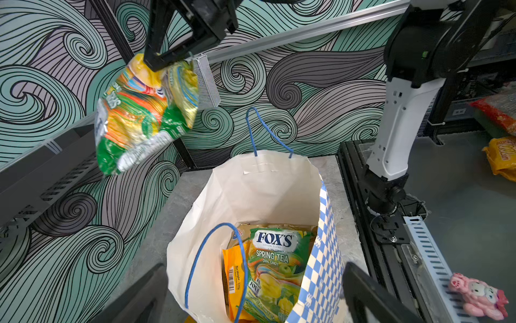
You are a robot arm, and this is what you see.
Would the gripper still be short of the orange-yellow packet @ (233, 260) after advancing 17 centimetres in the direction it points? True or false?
True.
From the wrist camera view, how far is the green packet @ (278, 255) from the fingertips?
Approx. 25.4 centimetres.
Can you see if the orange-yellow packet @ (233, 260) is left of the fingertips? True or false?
True.
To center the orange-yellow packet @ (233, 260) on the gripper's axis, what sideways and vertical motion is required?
Left: 4.2 centimetres, down: 27.1 centimetres.
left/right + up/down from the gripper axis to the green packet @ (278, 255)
Right: 4.6 centimetres, down: 19.1 centimetres.
